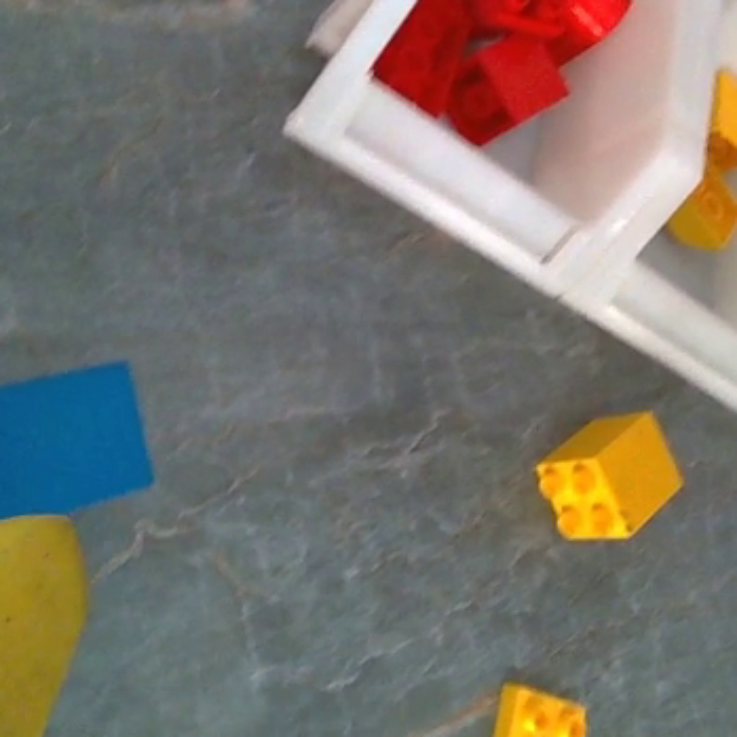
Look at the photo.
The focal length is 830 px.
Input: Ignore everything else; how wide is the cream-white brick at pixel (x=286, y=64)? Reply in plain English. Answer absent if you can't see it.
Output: absent
